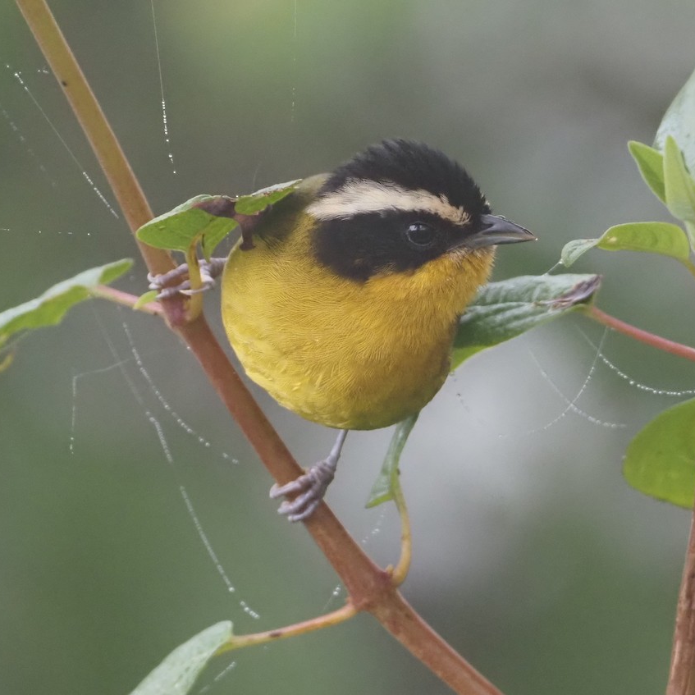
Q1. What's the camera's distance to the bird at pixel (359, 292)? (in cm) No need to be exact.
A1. About 33 centimeters

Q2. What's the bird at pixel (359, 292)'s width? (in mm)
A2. About 49 millimeters

